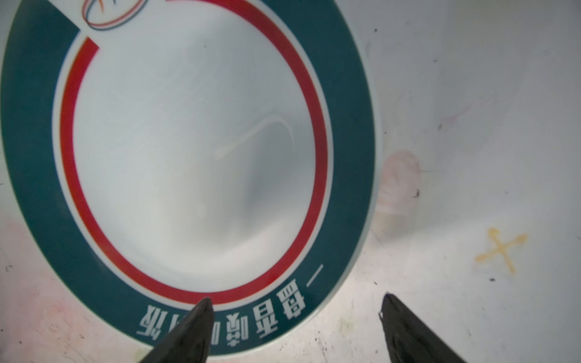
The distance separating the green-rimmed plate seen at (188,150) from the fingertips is 10cm.
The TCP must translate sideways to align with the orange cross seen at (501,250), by 11cm to the right.
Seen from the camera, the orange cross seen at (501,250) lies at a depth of 11cm.
